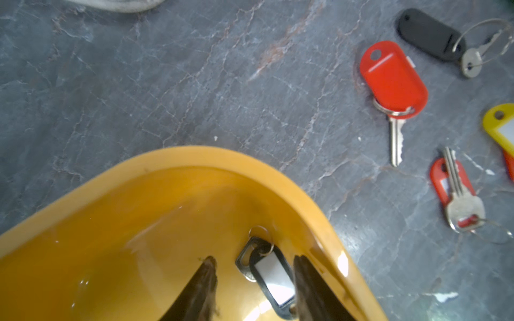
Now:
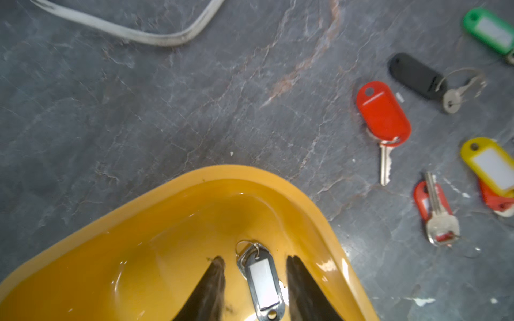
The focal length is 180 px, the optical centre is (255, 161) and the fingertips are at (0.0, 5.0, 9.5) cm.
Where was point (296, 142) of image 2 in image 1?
[292, 120]
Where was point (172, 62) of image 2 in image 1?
[139, 33]
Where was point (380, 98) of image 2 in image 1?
[389, 61]
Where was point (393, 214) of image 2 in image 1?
[407, 199]
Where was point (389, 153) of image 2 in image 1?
[400, 128]
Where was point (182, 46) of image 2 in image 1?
[150, 13]
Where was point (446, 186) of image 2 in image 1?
[467, 163]
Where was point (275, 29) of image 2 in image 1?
out of view
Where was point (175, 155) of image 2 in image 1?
[148, 143]
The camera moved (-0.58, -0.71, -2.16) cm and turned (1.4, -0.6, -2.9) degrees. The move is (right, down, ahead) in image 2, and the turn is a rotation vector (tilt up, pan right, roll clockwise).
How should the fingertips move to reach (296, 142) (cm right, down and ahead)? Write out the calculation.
Same point in image 1: (292, 120)
Lens distortion: small, but non-square pixels can throw off triangulation
Depth ≈ 14.3 cm
Right of the camera = (x − centre x) × depth / focal length = (296 − 255) × 14.3 / 180 = 3.3 cm
Down from the camera = (y − centre y) × depth / focal length = (142 − 161) × 14.3 / 180 = -1.5 cm
From the fingertips = (right, down, depth) − fingertips = (3.3, -1.5, 14.3) − (0.0, 5.0, 9.5) = (3.3, -6.5, 4.8) cm
Between the fingers? no
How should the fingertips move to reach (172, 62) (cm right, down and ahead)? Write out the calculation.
Same point in image 1: (139, 33)
Lens distortion: small
Corrected for the turn = (139, 33) rotated by (-1.4, 0.6, 2.9) degrees = (150, 35)
Parallax in y = 35 − 62 = -27 px
Pixels from centre = 35 − 161 = -126 px
Depth = (focal length × move down − pixels from centre × move ahead) / parallax = (180 × (-0.71) − (-126) × (-2.16)) / (-27) = (-127.8 − 272.16) / (-27) = -399.96 / (-27) = 14.8 cm
Right of the camera ≈ -6.8 cm
Down from the camera ≈ -7.6 cm
From the fingertips = (right, down, depth) − fingertips = (-6.8, -7.6, 14.8) − (0.0, 5.0, 9.5) = (-6.8, -12.6, 5.3) cm
Between the fingers? no
